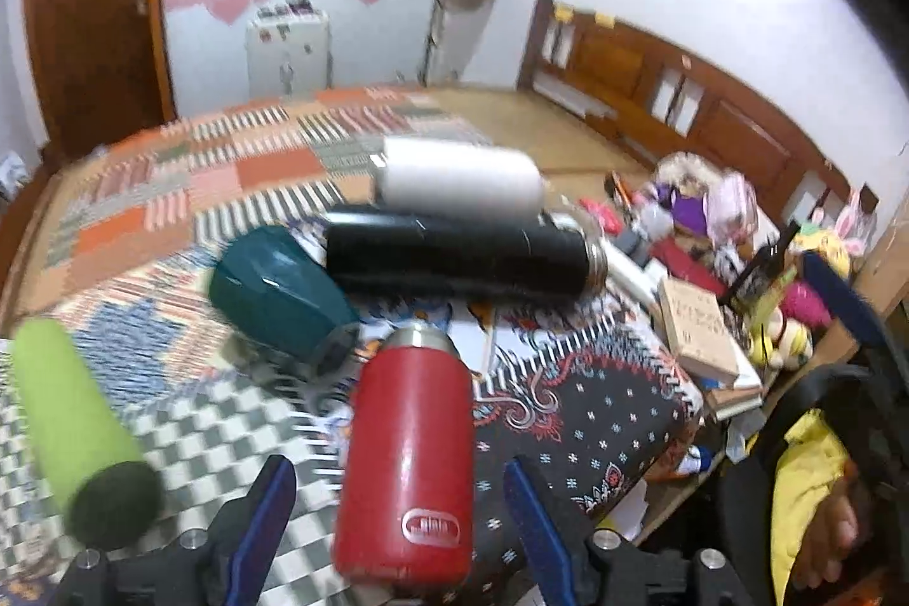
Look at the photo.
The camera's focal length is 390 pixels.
Camera distance of the teal cup at (281, 302)?
(1) 20.4 centimetres
(2) 5.8 centimetres
(3) 38.3 centimetres
(4) 10.9 centimetres
=> 1
Which is further off, the red flask at (408, 455) or the black flask at (458, 258)?
(1) the black flask
(2) the red flask
=> 1
Give me the depth of the green cup at (77, 423).
(1) 29.9 centimetres
(2) 61.0 centimetres
(3) 124.4 centimetres
(4) 14.7 centimetres
=> 4
The teal cup at (281, 302) width?
(1) 9.1 centimetres
(2) 6.0 centimetres
(3) 13.7 centimetres
=> 2
What's the distance from my viewpoint to the white cup at (458, 175)?
(1) 126.0 centimetres
(2) 58.9 centimetres
(3) 27.5 centimetres
(4) 12.9 centimetres
=> 3
